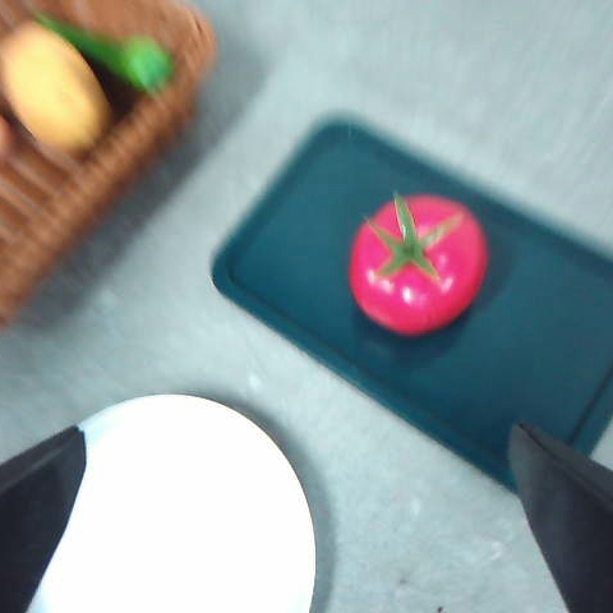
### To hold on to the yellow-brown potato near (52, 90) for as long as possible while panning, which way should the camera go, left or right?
Left.

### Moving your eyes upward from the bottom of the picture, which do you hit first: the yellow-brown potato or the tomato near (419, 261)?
The tomato.

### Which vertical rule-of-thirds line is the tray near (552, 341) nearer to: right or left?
Right.

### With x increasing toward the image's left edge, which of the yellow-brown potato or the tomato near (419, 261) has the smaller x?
The tomato.

